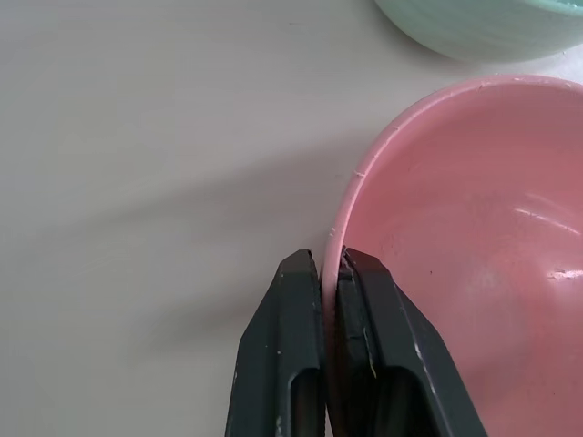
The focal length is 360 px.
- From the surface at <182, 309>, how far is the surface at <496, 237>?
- 11.5 centimetres
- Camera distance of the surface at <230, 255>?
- 13.3 centimetres
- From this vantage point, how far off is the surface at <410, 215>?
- 12.1 centimetres
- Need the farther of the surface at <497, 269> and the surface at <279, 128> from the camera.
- The surface at <279, 128>
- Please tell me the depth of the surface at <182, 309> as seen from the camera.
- 12.7 centimetres
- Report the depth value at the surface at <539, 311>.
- 12.5 centimetres
